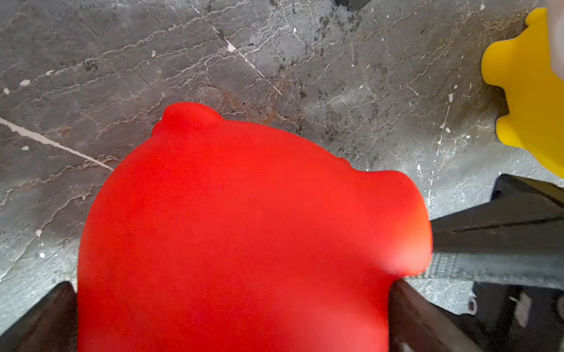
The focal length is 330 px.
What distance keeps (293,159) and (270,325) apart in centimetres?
3.4

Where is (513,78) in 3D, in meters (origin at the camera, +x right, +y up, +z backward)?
(0.140, 0.058, -0.221)

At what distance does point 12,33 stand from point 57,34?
1.6cm

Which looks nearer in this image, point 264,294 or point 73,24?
point 264,294

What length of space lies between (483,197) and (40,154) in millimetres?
289

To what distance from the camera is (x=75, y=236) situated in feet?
0.452

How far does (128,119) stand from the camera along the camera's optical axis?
0.134 meters

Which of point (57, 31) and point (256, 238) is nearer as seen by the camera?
point (256, 238)

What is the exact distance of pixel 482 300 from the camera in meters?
0.136

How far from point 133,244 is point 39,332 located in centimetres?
3.0

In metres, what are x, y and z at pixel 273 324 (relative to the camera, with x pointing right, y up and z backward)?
(-0.003, -0.028, -0.073)

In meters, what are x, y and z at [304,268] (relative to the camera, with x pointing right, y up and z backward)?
(0.004, -0.018, -0.077)

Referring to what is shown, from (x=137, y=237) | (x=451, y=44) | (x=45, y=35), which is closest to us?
(x=137, y=237)

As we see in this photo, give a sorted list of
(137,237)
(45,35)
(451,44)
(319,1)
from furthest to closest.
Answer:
(451,44), (319,1), (45,35), (137,237)

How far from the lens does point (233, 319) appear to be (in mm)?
72

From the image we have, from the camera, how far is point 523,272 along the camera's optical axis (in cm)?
10.1

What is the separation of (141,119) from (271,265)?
96mm

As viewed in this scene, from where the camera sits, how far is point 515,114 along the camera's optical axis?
22.8 cm

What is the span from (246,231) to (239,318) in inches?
0.63

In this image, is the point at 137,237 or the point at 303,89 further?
the point at 303,89

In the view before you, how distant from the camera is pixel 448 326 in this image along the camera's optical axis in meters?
0.076

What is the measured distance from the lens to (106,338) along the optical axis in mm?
71

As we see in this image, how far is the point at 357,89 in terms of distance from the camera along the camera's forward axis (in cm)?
19.2
